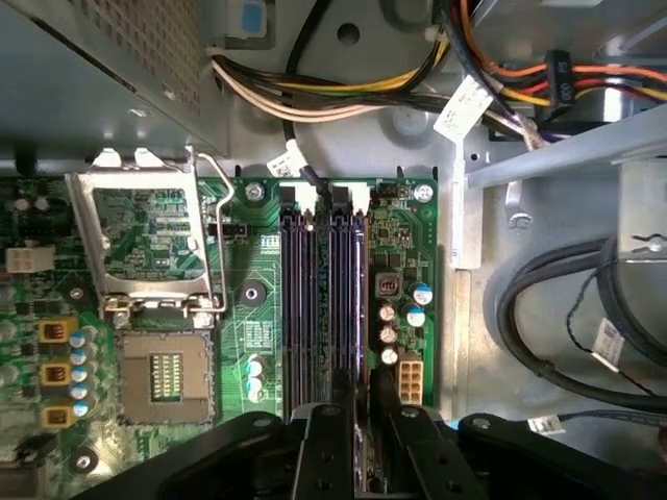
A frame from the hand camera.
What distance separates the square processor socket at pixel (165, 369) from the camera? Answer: 17.9 centimeters
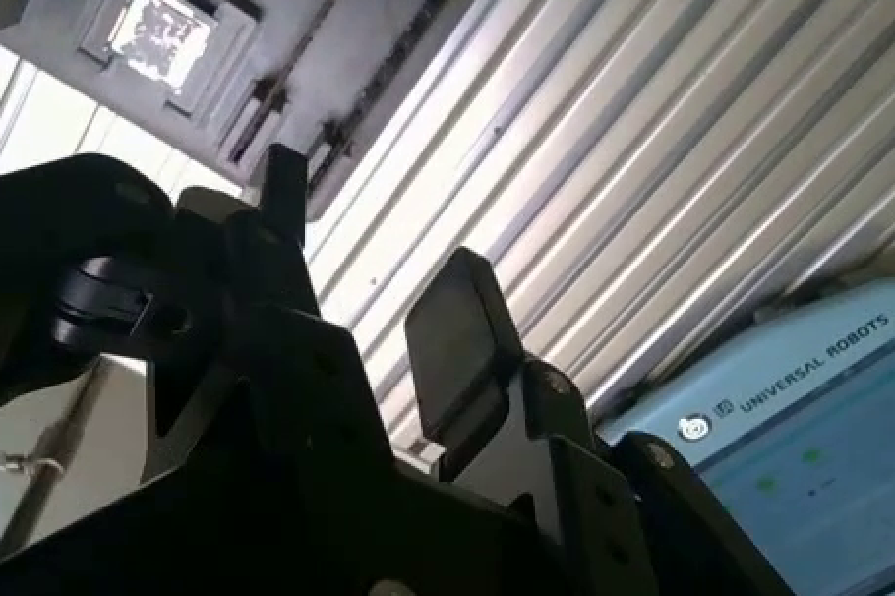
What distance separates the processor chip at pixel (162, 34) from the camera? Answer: 32.6 centimeters
